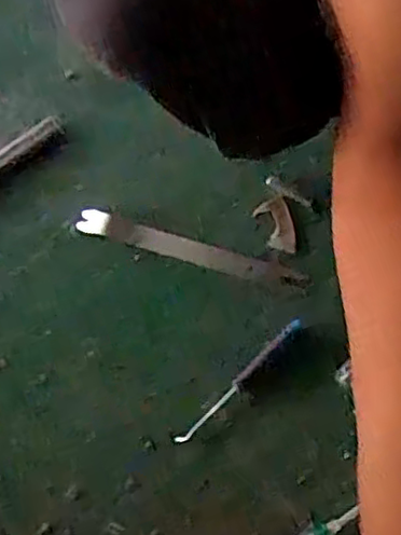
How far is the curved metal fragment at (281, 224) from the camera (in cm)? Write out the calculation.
Edges: (265, 200), (292, 254)
True size ≈ 6.0 cm
Apparent size = √((292 − 265)² + (254 − 200)²) = 60 px
Focal length ≈ 710 px
Distance = focal length × true size ÷ apparent size = 710 × 6.0 ÷ 60 = 71.0 cm
